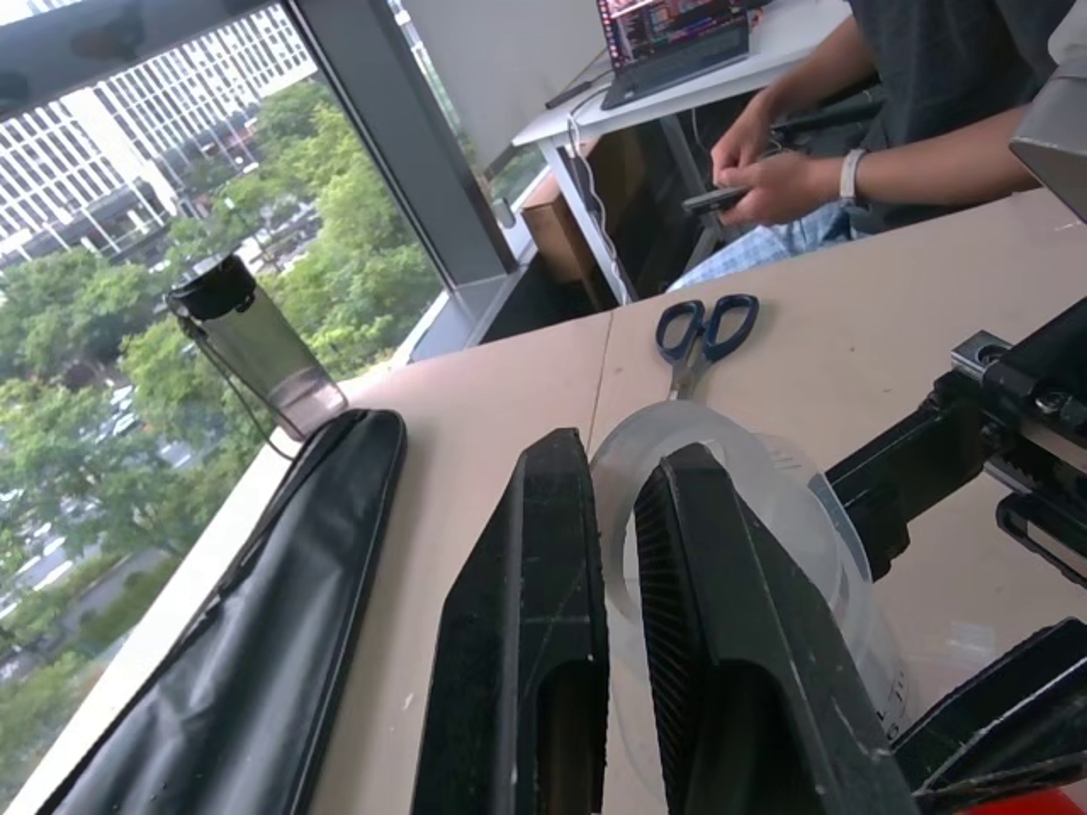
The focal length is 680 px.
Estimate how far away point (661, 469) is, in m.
0.084
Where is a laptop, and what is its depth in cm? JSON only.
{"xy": [663, 41], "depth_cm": 95.9}
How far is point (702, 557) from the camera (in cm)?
6.8
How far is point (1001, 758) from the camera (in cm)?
10.6
